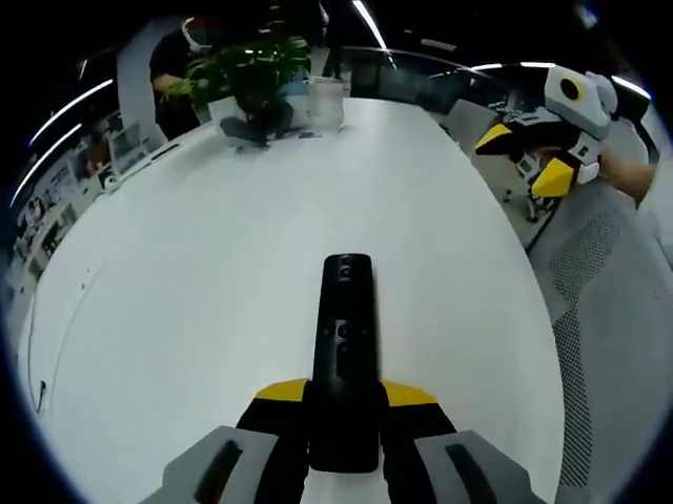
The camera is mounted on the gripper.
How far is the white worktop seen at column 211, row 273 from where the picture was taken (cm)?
Estimated at 17.6 cm.
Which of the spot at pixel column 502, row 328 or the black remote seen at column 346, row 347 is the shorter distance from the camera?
I'd say the black remote seen at column 346, row 347.
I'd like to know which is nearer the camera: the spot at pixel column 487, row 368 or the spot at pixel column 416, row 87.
The closer one is the spot at pixel column 487, row 368.
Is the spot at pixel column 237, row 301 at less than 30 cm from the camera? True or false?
True.
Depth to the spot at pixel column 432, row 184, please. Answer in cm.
About 30.0 cm.
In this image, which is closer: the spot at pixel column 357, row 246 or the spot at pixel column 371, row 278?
The spot at pixel column 371, row 278 is nearer the lens.
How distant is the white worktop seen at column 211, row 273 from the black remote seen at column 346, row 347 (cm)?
Approximately 14.3 cm.
